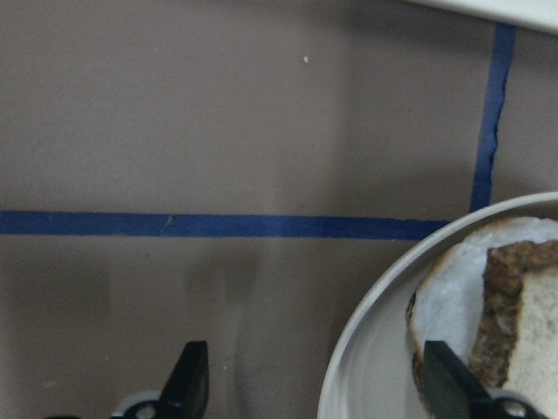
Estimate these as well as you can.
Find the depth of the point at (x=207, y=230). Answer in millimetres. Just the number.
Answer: 172
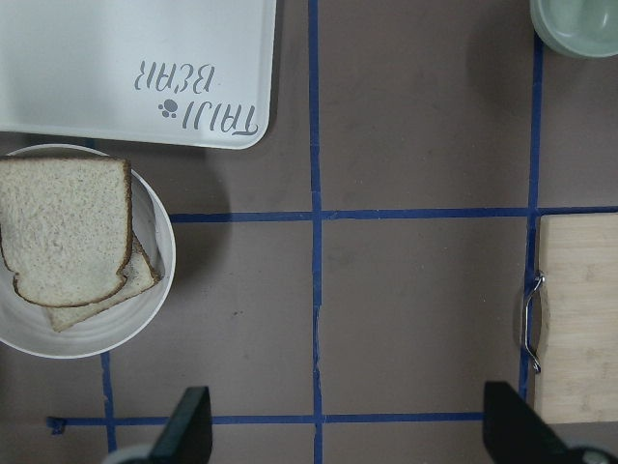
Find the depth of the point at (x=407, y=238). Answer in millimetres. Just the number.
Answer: 496
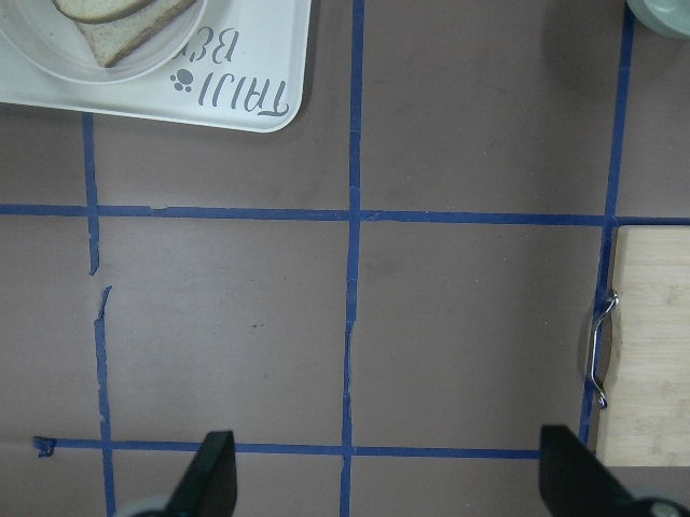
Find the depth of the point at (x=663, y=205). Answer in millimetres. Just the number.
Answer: 461
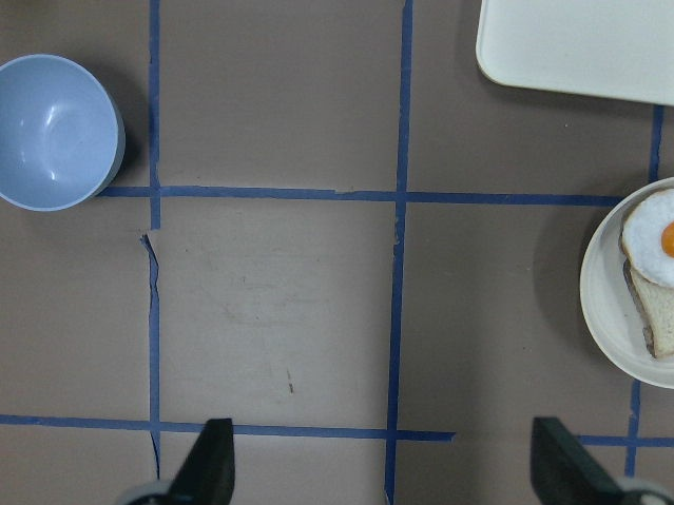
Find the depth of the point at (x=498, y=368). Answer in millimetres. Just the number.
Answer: 482
